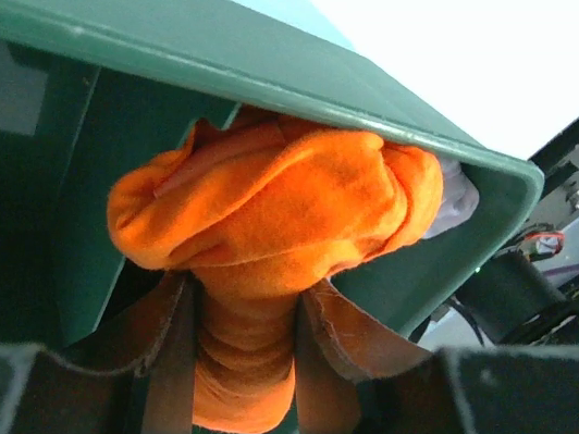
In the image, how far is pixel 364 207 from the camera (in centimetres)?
10.3

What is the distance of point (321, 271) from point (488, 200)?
0.077 meters

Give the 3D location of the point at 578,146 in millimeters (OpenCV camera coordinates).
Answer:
(205, -51, 346)

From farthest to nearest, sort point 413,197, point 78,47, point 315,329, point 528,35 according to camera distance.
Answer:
1. point 528,35
2. point 413,197
3. point 315,329
4. point 78,47

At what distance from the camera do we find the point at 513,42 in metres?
0.230

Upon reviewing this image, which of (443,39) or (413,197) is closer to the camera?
(413,197)

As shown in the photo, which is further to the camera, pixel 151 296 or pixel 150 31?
pixel 151 296

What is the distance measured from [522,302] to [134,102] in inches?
12.48

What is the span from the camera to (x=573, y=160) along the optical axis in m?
0.354

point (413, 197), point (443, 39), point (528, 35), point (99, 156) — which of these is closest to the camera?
point (413, 197)

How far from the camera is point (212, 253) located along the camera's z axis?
103 millimetres

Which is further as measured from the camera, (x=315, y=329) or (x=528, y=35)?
(x=528, y=35)

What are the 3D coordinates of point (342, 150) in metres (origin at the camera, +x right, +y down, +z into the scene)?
(0.011, -0.014, 0.100)

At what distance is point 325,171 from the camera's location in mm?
101

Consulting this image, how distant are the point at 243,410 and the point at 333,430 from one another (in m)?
0.069

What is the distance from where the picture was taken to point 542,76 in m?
0.263

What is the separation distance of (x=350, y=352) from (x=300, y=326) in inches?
1.50

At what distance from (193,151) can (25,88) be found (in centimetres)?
7.4

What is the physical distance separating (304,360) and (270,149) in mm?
48

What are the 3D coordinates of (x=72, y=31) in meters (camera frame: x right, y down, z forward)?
(-0.029, -0.025, 0.060)

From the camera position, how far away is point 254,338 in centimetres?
11.9

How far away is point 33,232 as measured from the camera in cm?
17.5

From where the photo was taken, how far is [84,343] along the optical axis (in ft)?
0.246
